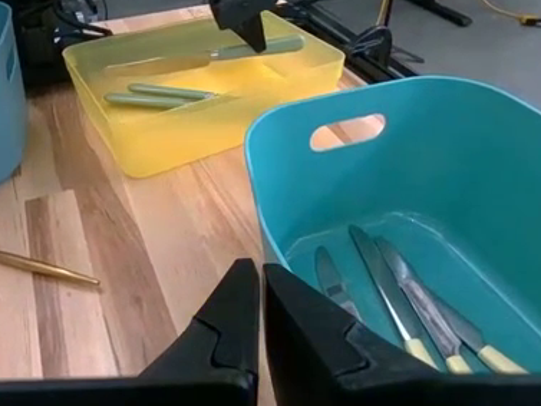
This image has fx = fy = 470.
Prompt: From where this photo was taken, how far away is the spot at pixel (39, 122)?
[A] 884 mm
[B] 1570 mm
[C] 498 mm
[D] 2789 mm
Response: C

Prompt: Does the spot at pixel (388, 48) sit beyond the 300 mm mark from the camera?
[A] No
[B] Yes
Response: B

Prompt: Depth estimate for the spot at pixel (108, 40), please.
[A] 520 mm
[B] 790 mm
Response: A

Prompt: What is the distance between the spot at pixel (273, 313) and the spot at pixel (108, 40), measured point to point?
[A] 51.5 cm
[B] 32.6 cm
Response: A

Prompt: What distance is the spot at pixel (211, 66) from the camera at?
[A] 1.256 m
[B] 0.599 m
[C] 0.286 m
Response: B

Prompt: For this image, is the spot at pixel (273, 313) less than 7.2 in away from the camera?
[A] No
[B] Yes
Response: B

